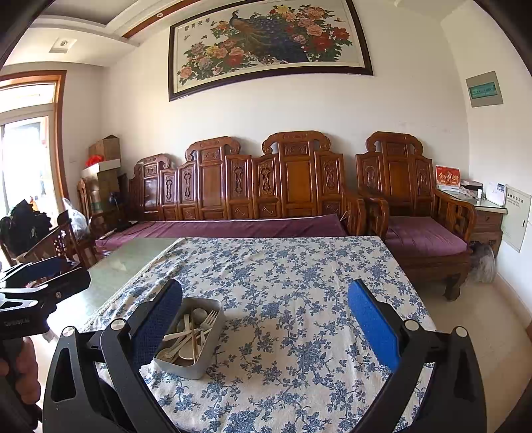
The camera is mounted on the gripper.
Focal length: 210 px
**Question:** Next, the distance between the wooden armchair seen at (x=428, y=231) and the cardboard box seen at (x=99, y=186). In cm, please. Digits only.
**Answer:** 280.3

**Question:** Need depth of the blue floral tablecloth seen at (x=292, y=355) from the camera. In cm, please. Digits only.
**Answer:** 36.4

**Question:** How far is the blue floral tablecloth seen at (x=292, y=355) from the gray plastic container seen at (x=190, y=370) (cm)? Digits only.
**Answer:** 20.9

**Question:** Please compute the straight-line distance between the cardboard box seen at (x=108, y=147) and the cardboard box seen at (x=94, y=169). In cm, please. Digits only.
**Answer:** 33.3

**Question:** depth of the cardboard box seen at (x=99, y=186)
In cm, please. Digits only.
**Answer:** 155.6

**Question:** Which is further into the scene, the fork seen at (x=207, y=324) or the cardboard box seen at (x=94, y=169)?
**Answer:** cardboard box

